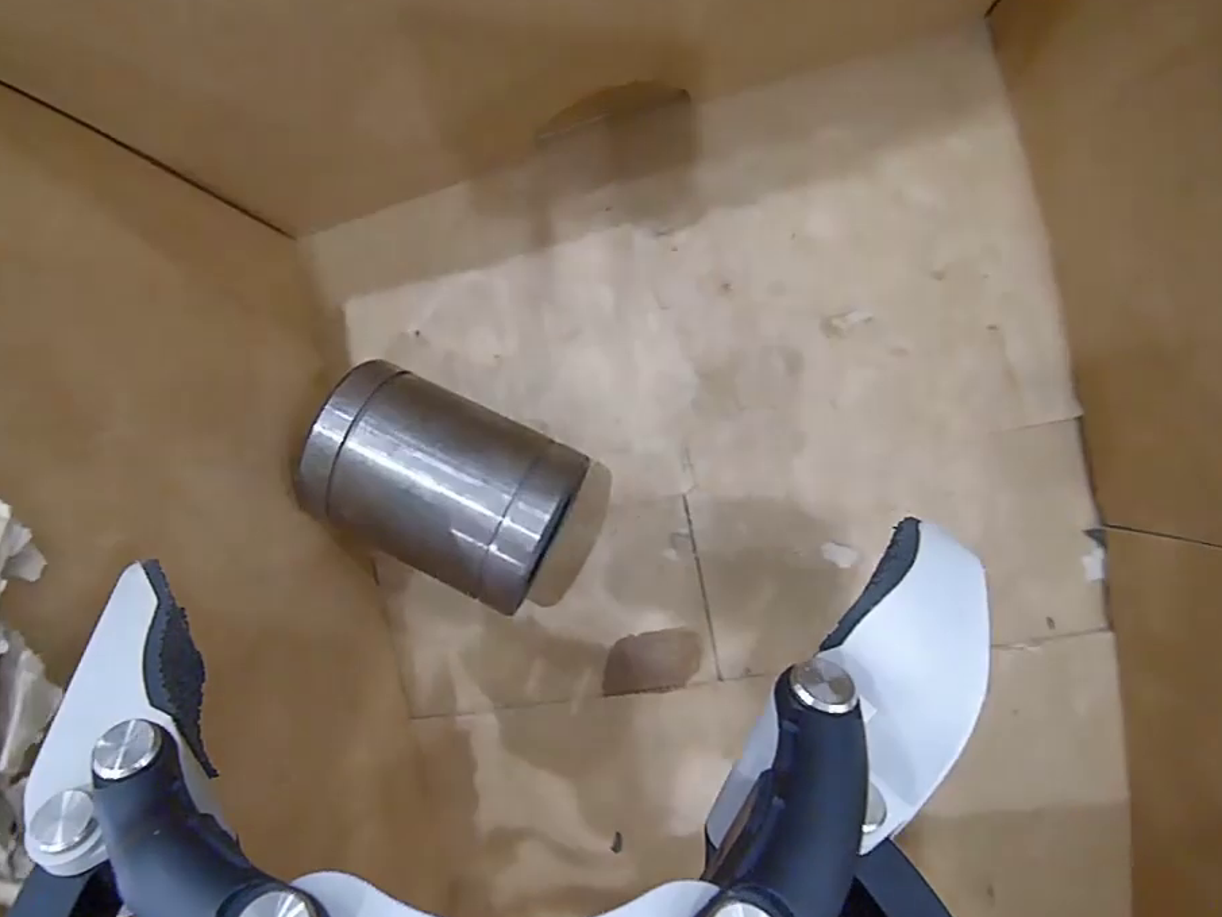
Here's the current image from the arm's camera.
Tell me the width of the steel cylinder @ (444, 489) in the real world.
4.9 centimeters.
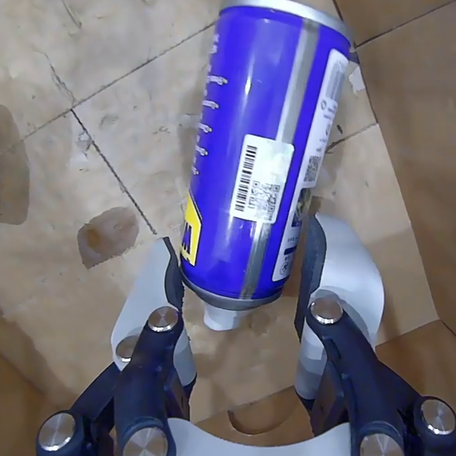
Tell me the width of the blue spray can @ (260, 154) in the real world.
4.0 centimeters.
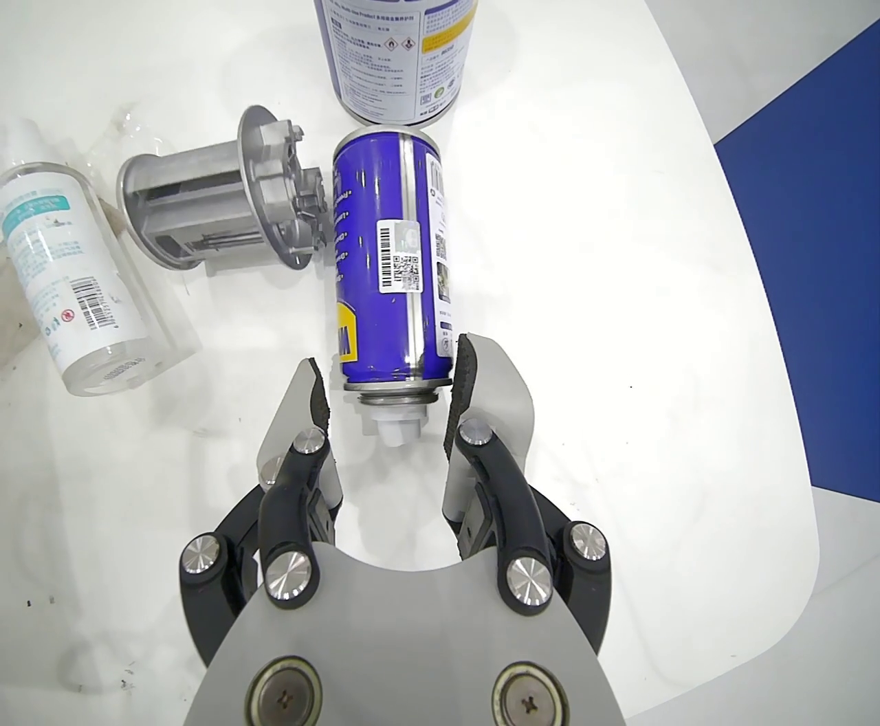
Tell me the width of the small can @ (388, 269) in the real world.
4.0 centimeters.
